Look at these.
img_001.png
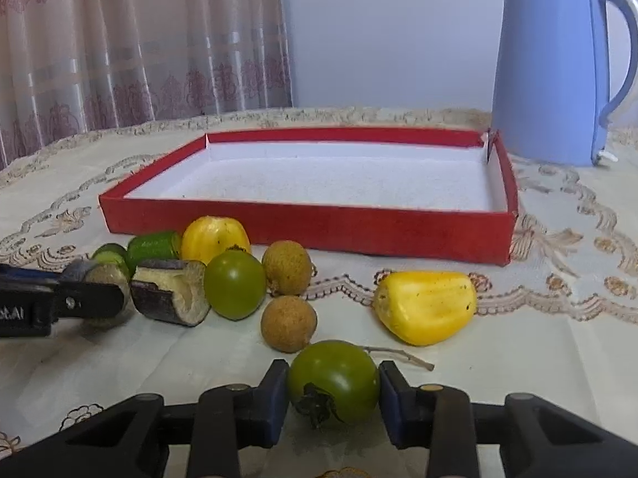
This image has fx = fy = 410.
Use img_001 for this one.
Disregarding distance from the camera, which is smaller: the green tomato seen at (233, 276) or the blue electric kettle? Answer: green tomato
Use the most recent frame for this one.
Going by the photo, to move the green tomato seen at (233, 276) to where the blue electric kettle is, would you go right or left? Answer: right
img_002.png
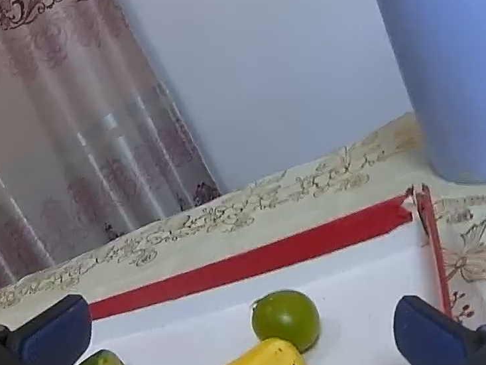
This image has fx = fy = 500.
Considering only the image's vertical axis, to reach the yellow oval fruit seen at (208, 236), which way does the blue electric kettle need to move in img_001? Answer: down
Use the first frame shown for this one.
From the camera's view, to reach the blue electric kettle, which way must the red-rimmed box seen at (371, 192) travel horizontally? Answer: right
